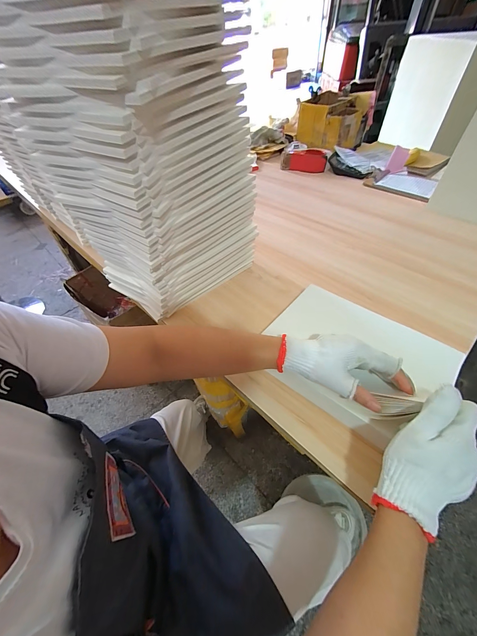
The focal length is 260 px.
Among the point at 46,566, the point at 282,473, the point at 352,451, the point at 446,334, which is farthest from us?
the point at 282,473

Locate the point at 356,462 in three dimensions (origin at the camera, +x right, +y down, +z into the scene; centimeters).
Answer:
(15.6, 19.3, 34.2)

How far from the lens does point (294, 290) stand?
0.56 m

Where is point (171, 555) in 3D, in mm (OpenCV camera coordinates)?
(-97, 345, 360)

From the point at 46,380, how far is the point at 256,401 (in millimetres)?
278

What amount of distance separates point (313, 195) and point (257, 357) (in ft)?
2.31

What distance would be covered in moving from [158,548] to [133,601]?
157mm

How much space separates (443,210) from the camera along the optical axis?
30.03 inches

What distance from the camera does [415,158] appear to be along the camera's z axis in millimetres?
945

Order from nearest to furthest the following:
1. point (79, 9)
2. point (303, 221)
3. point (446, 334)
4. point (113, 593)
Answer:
1. point (113, 593)
2. point (79, 9)
3. point (446, 334)
4. point (303, 221)

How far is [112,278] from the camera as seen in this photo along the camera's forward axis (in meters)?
0.56

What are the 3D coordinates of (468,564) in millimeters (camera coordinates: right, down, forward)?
(760, 819, 843)

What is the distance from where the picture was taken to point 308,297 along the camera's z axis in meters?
0.49

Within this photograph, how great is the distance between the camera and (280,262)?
640mm

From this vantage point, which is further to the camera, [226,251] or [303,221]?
[303,221]

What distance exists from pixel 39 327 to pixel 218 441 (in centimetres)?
103.2

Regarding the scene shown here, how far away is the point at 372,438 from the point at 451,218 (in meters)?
0.70

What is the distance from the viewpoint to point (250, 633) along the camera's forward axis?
0.30m

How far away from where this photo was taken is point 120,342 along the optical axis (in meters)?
0.33

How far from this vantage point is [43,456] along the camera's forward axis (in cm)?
21.0

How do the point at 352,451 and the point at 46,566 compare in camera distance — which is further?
the point at 352,451

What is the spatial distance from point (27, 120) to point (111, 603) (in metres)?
0.51

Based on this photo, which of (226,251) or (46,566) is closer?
(46,566)
